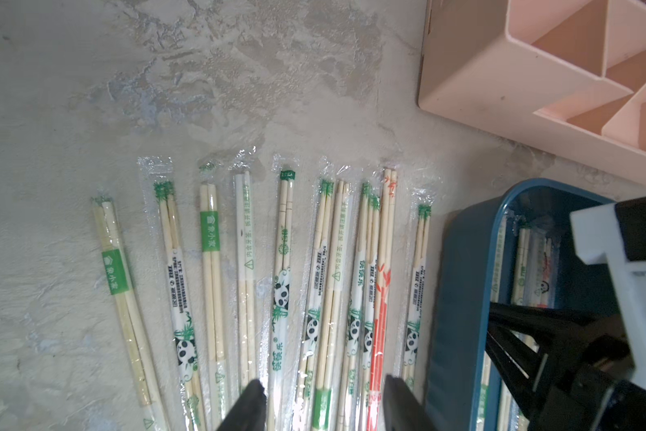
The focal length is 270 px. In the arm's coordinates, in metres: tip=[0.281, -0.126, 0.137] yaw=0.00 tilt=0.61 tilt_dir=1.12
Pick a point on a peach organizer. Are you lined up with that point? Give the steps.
Peach organizer: at (589, 79)
Going straight down, the gripper lands at: (284, 321)
Error right in the image ≈ 0.183 m
Error up in the image ≈ 0.152 m
Image right, in the arm's axes = (cos(yaw), sin(yaw)) = (cos(0.00), sin(0.00)) = (1.000, 0.000)
Image up, in the arm's axes = (-sin(yaw), cos(yaw)) = (0.000, 1.000)
Move = error right × image right + error up × image up = 0.183 × (1.000, 0.000) + 0.152 × (0.000, 1.000) = (0.183, 0.152) m
New position = tip + move = (0.281, -0.126) + (0.183, 0.152) = (0.464, 0.026) m
Length of the move = √(0.183² + 0.152²) = 0.238 m
Lined up (within 0.02 m)? 0.238 ≥ 0.02, so no
